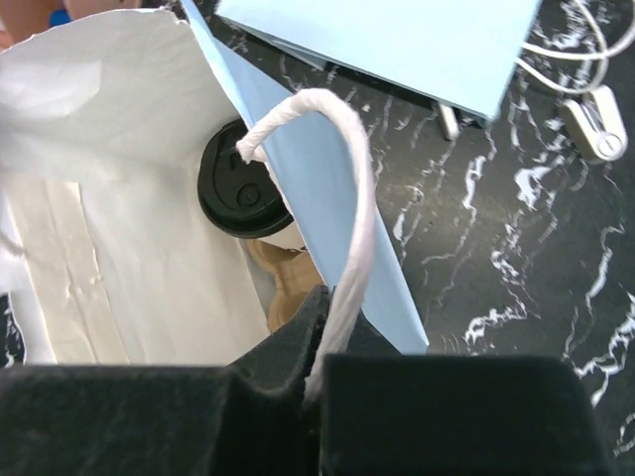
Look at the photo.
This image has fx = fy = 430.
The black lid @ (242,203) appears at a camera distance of 27.1 centimeters.
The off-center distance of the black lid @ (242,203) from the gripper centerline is 6.0 centimeters to the left.
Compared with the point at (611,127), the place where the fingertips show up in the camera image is lower.
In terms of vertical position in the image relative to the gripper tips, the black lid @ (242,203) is further up.
